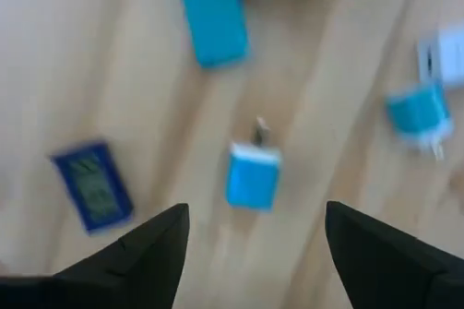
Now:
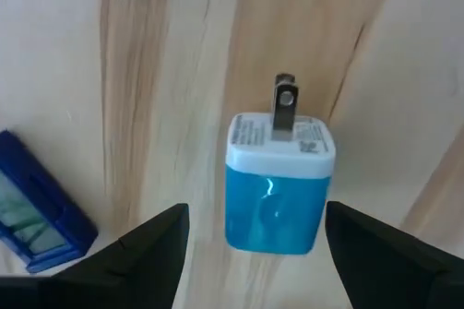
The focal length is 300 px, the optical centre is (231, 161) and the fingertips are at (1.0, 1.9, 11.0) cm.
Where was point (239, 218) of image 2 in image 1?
[234, 183]
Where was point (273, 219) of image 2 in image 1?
[251, 186]
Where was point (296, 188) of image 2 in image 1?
[263, 170]
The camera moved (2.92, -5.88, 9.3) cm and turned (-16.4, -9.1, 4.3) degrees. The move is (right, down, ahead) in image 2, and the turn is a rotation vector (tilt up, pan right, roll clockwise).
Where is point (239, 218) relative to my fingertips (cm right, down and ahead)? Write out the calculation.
Match in image 1: (234, 183)
Lens distortion: small
Corrected for the turn = (234, 183) rotated by (16.4, 9.1, -4.3) degrees = (281, 94)
Shift in y = 94 − 218 = -124 px
Pixels from centre = 94 − 161 = -67 px
Depth = (focal length × move down − pixels from centre × move ahead) / shift = (300 × (-5.88) − (-67) × 9.3) / (-124) = (-1764 − (-623.1)) / (-124) = -1140.9 / (-124) = 9.2 cm
Right of the camera = (x − centre x) × depth / focal length = (239 − 231) × 9.2 / 300 = 0.2 cm
Down from the camera = (y − centre y) × depth / focal length = (218 − 161) × 9.2 / 300 = 1.7 cm
From the fingertips = (right, down, depth) − fingertips = (0.2, 1.7, 9.2) − (1.0, 1.9, 11.0) = (-0.8, -0.2, -1.8) cm
Would closing now pinch that exact spot? yes
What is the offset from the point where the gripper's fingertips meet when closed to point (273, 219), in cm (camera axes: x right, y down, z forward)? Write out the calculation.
Match in image 1: (251, 186)
Lens distortion: small
Corrected for the turn = (251, 186) rotated by (16.4, 9.1, -4.3) degrees = (299, 95)
Shift in y = 95 − 219 = -124 px
Pixels from centre = 95 − 161 = -66 px
Depth = (focal length × move down − pixels from centre × move ahead) / shift = (300 × (-5.88) − (-66) × 9.3) / (-124) = (-1764 − (-613.8)) / (-124) = -1150.2 / (-124) = 9.3 cm
Right of the camera = (x − centre x) × depth / focal length = (273 − 231) × 9.3 / 300 = 1.3 cm
Down from the camera = (y − centre y) × depth / focal length = (219 − 161) × 9.3 / 300 = 1.8 cm
From the fingertips = (right, down, depth) − fingertips = (1.3, 1.8, 9.3) − (1.0, 1.9, 11.0) = (0.3, -0.1, -1.7) cm
Would closing now pinch that exact spot? yes
